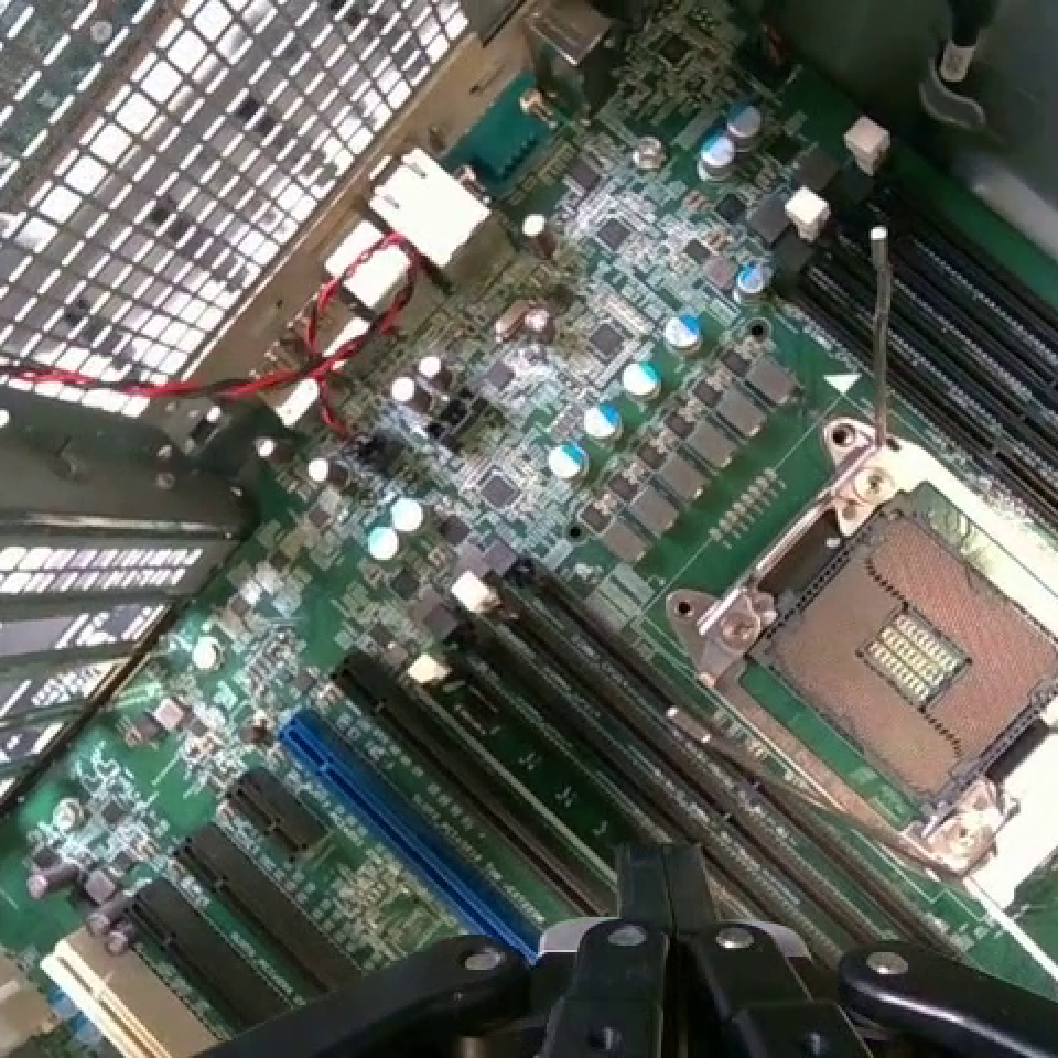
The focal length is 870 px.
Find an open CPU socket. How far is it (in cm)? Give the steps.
Position in the image: (904, 653)
Edge pixels: (851, 743), (1040, 534)
Apparent span = √((1040 - 851)² + (743 - 534)²) = 282 px
Real span ≈ 6.7 cm
Depth = focal length × real span / apparent span = 870 × 6.7 / 282 = 20.7 cm
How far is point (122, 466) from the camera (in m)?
0.191
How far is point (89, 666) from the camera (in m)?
0.212
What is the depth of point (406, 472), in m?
0.222
